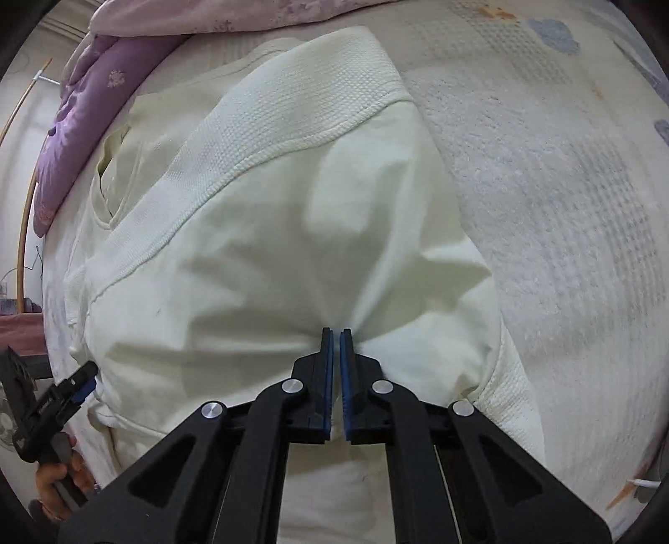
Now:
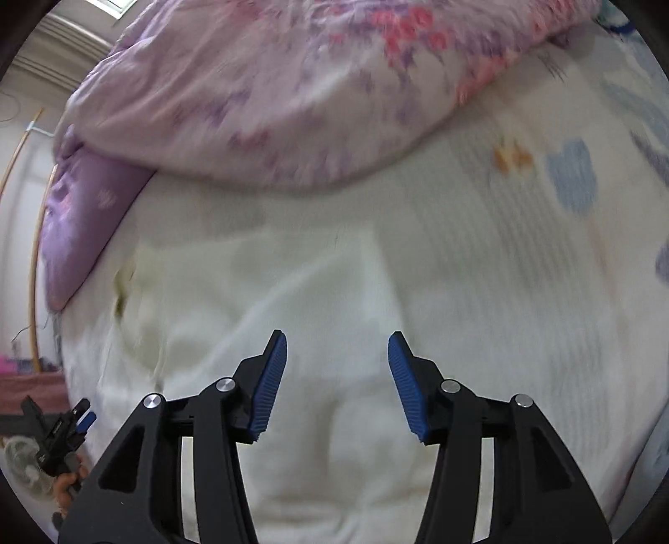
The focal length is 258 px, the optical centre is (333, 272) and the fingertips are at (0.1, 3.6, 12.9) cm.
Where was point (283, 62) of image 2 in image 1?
out of view
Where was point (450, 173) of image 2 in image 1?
[440, 12]
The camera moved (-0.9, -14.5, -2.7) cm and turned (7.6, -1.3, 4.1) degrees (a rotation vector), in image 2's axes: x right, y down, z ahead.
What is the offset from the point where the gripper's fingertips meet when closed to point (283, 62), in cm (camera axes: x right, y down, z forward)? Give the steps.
Same point in image 1: out of view, so can't triangulate
Depth ≈ 18.3 cm
Right of the camera ≈ -4.9 cm
Down from the camera ≈ -20.2 cm
Offset = (right, down, depth) - fingertips = (-4.9, -20.2, 18.3) - (0.1, 3.6, 12.9) = (-5.0, -23.8, 5.4) cm
If I closed now, would that point be between the fingertips? no
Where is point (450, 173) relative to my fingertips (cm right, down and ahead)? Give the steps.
Same point in image 1: (440, 12)
Lens distortion: too large to triangulate
Depth ≈ 17.7 cm
Right of the camera ≈ 9.1 cm
Down from the camera ≈ -7.8 cm
Offset = (right, down, depth) - fingertips = (9.1, -7.8, 17.7) - (0.1, 3.6, 12.9) = (9.0, -11.4, 4.8) cm
If I closed now, would that point be between the fingertips? no
